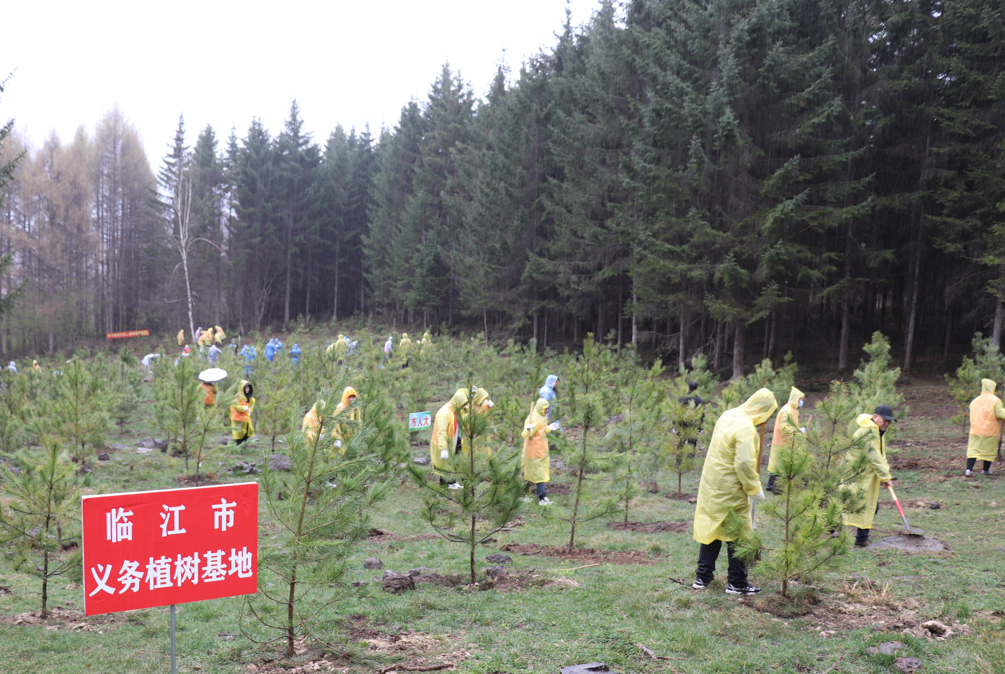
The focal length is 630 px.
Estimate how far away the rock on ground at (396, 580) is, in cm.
632.8
